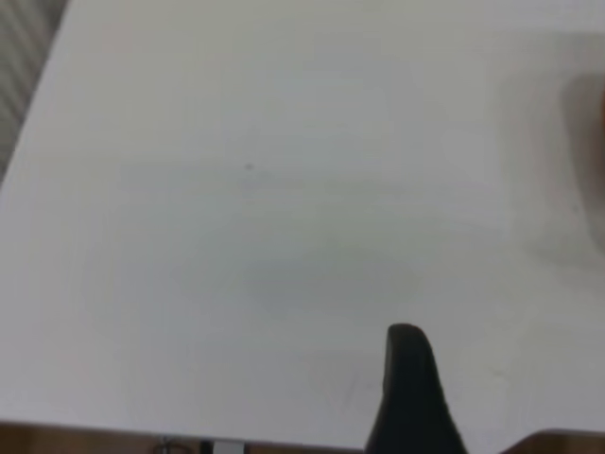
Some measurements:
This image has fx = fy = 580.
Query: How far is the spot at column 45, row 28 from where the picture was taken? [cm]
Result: That's 64.9 cm.
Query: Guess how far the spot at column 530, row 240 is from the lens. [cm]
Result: The camera is 47.7 cm from the spot at column 530, row 240.
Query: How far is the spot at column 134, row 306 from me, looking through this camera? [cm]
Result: Looks like 44.4 cm.
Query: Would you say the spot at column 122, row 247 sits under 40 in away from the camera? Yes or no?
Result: Yes.
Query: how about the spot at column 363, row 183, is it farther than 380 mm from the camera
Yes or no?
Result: Yes.
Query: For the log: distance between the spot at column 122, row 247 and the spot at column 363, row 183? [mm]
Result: Roughly 207 mm in a straight line.
